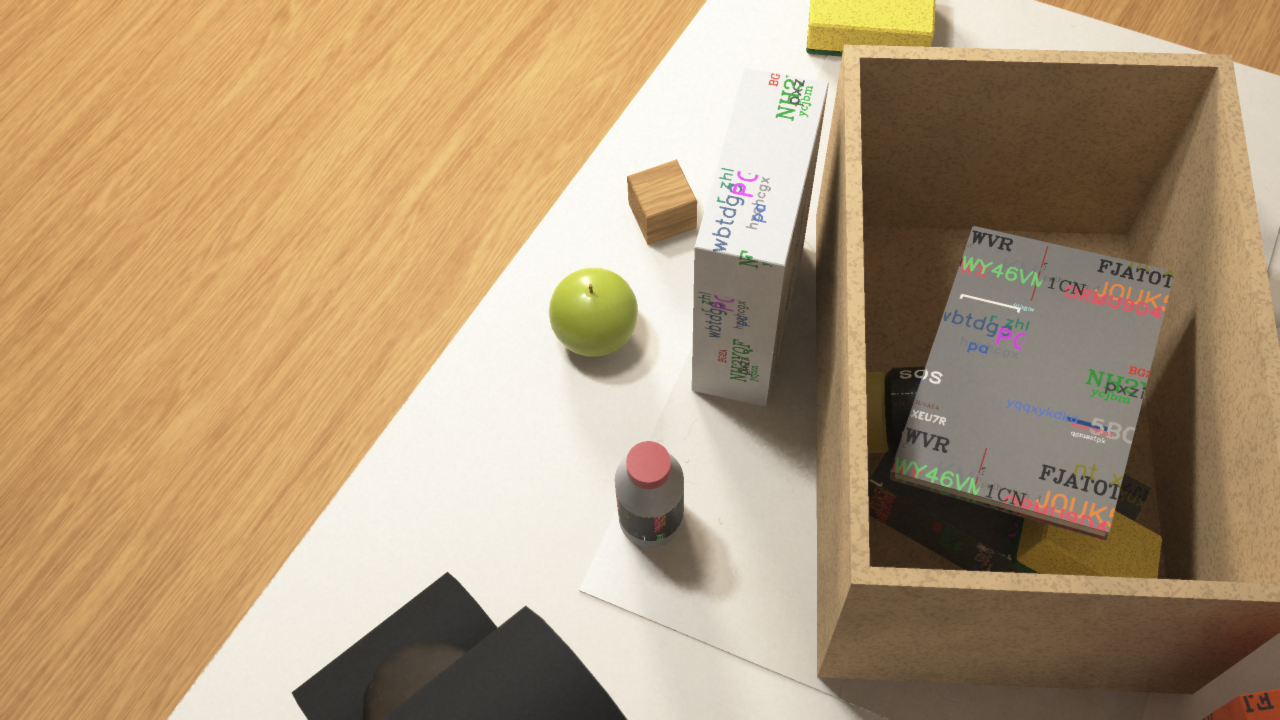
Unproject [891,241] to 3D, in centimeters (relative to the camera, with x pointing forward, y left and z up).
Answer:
(115.5, -20.3, 9.6)

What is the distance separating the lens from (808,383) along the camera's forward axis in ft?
3.623

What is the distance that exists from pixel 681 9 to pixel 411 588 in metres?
1.319

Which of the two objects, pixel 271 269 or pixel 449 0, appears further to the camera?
pixel 449 0

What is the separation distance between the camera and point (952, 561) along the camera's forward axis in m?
1.033

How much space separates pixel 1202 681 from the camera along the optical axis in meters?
0.960

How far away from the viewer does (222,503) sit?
1.810 meters

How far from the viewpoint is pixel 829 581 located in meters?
0.938

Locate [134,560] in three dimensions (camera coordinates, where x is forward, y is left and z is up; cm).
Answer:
(177.9, 63.0, -25.0)

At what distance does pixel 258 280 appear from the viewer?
1952 millimetres

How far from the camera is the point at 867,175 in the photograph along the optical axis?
3.593ft

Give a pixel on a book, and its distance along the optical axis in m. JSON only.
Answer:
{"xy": [1035, 381], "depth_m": 0.931}

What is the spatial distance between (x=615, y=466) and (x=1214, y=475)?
0.420 meters

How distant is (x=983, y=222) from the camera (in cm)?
114.7

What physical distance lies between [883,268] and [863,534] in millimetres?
374

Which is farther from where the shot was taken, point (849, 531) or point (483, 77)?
point (483, 77)

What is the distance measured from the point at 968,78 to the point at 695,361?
0.913 ft

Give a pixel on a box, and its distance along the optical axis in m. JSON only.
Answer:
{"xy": [754, 234], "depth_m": 0.911}

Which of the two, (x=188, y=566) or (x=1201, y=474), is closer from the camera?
(x=1201, y=474)
